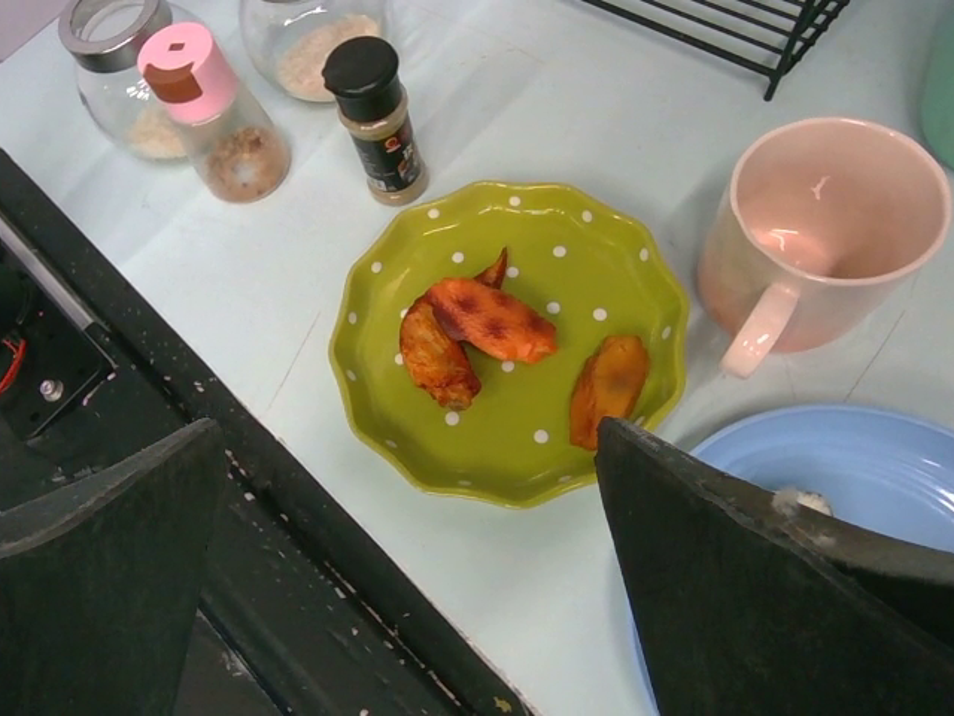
1. Suppose two grippers wait at opposite side edges of the image. Which one, left or right, has the shorter reach to the jar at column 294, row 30?
left
2. Suppose the gripper grabbed at its current spot and missed the jar; from the camera's view, was the jar to the left or right of the miss?
left
3. A crop window is centered on the lid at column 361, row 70. To re-center it on the pink cap at column 185, row 67, which way should it slide, left or right?
left
4. Which side of the lid, right or left in the camera view, faces away from the pink cap at column 185, row 67?
right
